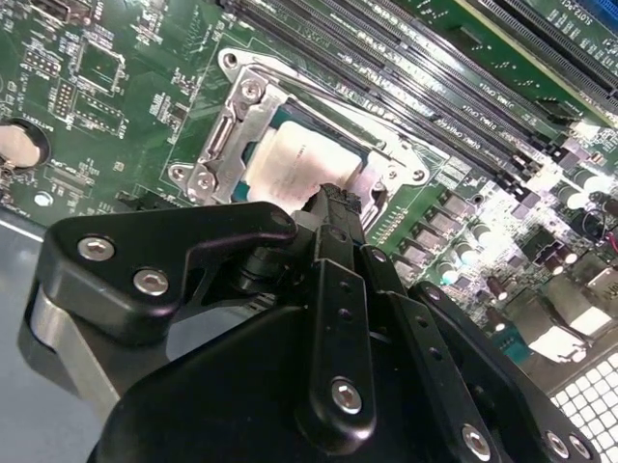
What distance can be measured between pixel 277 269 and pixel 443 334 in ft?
0.163

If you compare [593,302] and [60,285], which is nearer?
[60,285]

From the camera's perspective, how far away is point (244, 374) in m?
0.066

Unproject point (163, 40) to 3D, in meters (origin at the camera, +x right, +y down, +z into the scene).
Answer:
(-0.056, -0.074, 0.149)

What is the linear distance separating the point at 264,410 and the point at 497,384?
6.3cm

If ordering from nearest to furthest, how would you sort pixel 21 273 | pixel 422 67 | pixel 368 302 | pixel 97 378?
1. pixel 97 378
2. pixel 368 302
3. pixel 422 67
4. pixel 21 273

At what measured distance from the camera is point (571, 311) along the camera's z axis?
18.2 cm

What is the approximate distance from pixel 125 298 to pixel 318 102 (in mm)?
118

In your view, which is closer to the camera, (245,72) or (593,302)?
(245,72)

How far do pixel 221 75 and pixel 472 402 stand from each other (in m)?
0.142

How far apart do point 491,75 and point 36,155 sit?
0.639ft

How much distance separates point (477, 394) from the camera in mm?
96

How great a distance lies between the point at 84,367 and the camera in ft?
0.212

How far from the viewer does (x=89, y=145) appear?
0.559 ft

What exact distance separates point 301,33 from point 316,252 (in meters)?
0.090

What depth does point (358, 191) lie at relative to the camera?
0.163 meters

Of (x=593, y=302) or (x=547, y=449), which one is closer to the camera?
(x=547, y=449)

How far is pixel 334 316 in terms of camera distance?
79 millimetres

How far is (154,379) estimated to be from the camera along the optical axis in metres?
0.058

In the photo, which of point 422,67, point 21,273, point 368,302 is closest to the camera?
point 368,302

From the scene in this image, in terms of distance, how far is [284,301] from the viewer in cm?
10.6

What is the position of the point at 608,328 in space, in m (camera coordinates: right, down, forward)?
(0.143, 0.047, 0.180)

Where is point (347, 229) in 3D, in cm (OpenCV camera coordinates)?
(1.4, 0.0, 13.5)
